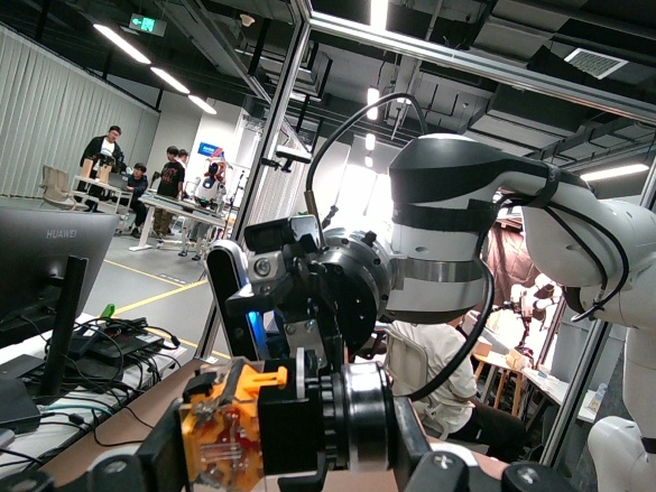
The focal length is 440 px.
> distance camera the surface at column 437, row 241
13.7in.
> Measured from the camera, is the surface at column 316, row 285 farther than the surface at column 624, row 266?
Nope.
> the surface at column 54, row 418 vs the surface at column 247, row 456, which is further away
The surface at column 54, row 418.
> How far does the camera sit from the surface at column 228, row 470?
5.1in.
> From the camera, how far is the surface at column 66, row 319?
37.4in.
